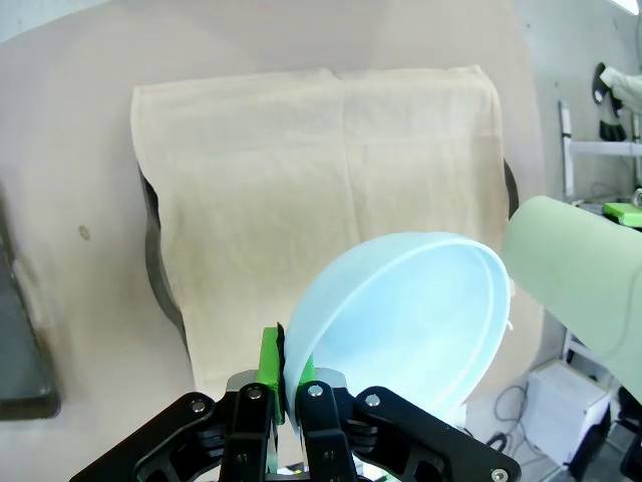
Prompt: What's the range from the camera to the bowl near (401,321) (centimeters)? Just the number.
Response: 17.6

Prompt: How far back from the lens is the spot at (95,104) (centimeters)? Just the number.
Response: 30.0

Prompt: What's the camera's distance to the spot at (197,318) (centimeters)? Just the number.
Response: 34.5

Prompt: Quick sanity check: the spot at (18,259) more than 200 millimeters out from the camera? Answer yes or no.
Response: Yes

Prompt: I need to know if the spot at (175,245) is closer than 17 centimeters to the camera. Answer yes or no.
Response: No

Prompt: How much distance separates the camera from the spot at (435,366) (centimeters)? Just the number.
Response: 18.6

